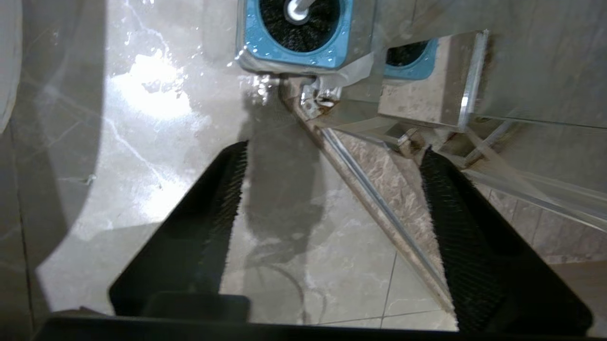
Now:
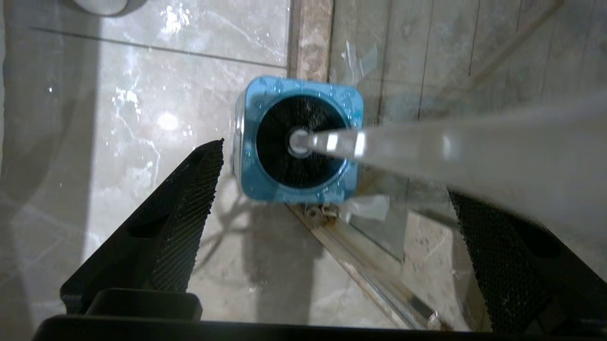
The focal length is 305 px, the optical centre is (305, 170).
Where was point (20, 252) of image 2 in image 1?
[45, 130]
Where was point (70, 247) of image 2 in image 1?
[89, 129]
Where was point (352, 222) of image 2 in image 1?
[343, 95]
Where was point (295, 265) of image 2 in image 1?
[292, 164]
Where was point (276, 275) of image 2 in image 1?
[275, 171]
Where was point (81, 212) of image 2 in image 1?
[97, 97]
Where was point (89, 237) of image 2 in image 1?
[105, 121]
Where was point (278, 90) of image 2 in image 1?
out of view
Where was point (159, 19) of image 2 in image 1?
out of view
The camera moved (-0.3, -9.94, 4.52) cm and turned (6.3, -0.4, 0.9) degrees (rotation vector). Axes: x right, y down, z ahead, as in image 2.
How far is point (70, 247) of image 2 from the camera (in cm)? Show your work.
Match in image 1: (89, 129)
Lens distortion: small
With the camera's turn undone = (89, 129) rotated by (-6.3, 0.4, -0.9) degrees = (94, 166)
Disparity in y = 166 - 247 = -81 px
Pixels from centre = 166 - 170 = -4 px
Depth = (focal length · move down - pixels from centre · move ahead) / disparity = (305 · (-9.94) - (-4) · 4.52) / (-81) = (-3031.7 - (-18.08)) / (-81) = -3013.62 / (-81) = 37.2 cm
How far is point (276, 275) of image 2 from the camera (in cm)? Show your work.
Match in image 1: (275, 171)
Lens distortion: small
With the camera's turn undone = (275, 171) rotated by (-6.3, 0.4, -0.9) degrees = (277, 205)
Disparity in y = 205 - 275 = -70 px
Pixels from centre = 205 - 170 = 35 px
Depth = (focal length · move down - pixels from centre · move ahead) / disparity = (305 · (-9.94) - 35 · 4.52) / (-70) = (-3031.7 - 158.2) / (-70) = -3189.9 / (-70) = 45.6 cm
